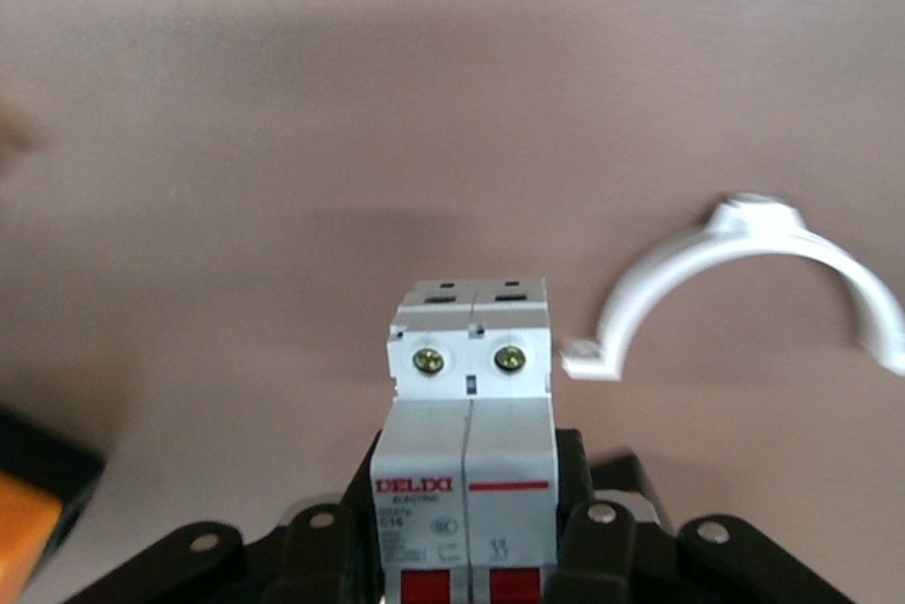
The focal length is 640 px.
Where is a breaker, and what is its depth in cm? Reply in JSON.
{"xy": [462, 465], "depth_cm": 12.7}
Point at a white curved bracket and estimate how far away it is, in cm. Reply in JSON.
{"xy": [753, 225], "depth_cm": 24.5}
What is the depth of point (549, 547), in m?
0.129
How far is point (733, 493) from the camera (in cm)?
30.4
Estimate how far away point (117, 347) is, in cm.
29.7
